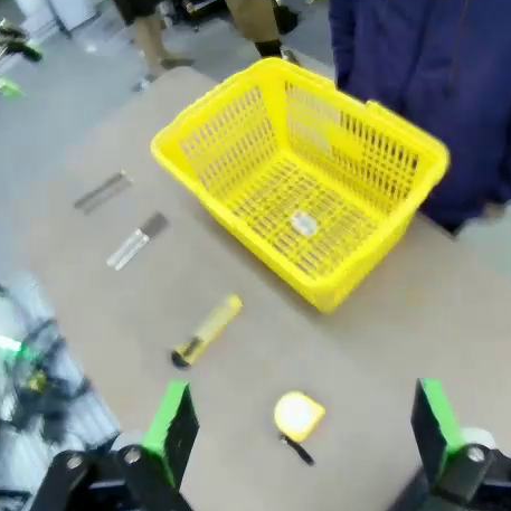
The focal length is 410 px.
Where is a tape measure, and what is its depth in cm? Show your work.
Pixel: (299, 415)
Edges: (274, 420), (315, 430)
Size in pixels = sqrt((315 - 274)**2 + (430 - 420)**2) = 42 px
Real size ~ 5.7 cm
Distance = focal length * real size / size in pixels = 410 * 5.7 / 42 = 55.6 cm
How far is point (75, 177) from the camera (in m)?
0.823
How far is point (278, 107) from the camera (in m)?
0.665
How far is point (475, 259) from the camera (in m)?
0.618
